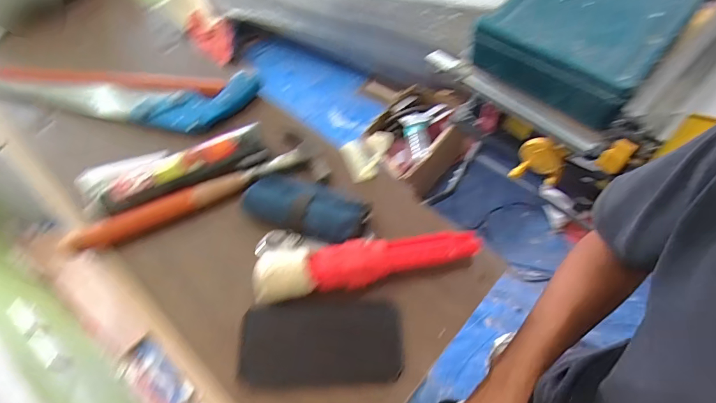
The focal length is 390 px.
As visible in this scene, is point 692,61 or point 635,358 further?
point 692,61

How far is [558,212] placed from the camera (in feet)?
4.952

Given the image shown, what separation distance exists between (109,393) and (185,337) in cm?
110.1

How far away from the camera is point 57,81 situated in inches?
24.53

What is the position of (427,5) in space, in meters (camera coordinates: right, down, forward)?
(0.283, -0.795, 1.563)

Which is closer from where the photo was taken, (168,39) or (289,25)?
(168,39)

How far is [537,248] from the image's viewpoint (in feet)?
5.072

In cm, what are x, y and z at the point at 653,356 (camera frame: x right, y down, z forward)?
(23.4, 12.3, 30.7)

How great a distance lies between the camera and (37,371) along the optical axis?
1.095 metres

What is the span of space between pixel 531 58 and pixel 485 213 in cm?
107.2

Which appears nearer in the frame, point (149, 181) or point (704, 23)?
point (149, 181)

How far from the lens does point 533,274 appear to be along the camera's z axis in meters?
1.492

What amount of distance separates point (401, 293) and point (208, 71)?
56.7 centimetres

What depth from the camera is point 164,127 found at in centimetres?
55.6

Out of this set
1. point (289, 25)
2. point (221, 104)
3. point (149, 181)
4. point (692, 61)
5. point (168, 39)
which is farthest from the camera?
point (289, 25)

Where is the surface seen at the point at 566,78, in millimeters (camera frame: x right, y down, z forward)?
(405, -239, 747)

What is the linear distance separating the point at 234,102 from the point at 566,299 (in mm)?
501

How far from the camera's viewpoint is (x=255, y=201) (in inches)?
18.21

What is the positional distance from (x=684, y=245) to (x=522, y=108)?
617 millimetres

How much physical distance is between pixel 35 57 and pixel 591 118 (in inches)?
44.79

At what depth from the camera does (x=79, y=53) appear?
805 millimetres

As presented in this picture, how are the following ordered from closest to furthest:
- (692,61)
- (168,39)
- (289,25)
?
(168,39) < (692,61) < (289,25)

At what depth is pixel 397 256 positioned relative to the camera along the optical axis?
40.8 cm
